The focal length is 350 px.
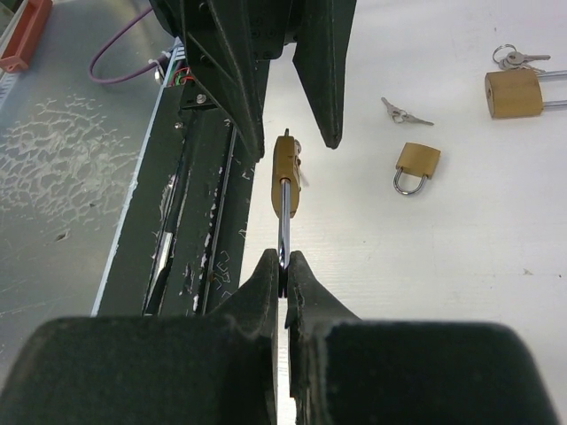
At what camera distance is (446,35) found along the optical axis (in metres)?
0.433

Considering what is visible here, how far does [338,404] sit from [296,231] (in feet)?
1.113

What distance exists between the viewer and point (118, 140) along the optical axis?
499mm

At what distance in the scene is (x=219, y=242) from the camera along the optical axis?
407 millimetres

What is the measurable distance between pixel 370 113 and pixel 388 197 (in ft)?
0.374

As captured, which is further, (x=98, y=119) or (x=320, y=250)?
(x=98, y=119)

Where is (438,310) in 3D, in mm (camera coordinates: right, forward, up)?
(134, 302, -82)

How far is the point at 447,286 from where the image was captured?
309 millimetres

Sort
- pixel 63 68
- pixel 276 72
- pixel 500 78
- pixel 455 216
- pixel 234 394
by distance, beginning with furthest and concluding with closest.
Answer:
pixel 63 68, pixel 276 72, pixel 500 78, pixel 455 216, pixel 234 394

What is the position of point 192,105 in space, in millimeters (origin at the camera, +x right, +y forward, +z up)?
(-131, 481, 154)

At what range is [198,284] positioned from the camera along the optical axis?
1.214ft

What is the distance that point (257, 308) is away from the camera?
0.282ft

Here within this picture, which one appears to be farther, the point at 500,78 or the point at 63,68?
the point at 63,68

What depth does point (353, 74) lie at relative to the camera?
17.47 inches

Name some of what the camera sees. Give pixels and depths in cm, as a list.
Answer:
- brass padlock (285, 173): 14.6 cm

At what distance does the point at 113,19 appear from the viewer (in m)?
0.655

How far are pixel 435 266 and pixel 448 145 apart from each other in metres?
0.136

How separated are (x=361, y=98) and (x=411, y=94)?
58 millimetres
